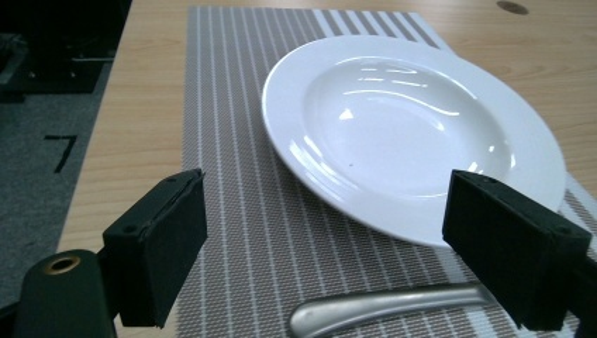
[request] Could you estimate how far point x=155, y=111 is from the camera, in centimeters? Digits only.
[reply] 24.2
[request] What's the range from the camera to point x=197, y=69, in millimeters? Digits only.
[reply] 283
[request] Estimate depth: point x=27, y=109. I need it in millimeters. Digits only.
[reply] 1116
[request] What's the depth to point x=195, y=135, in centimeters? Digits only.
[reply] 23.0
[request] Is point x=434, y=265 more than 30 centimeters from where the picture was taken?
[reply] no
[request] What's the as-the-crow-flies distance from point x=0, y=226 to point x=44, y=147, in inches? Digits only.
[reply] 11.7
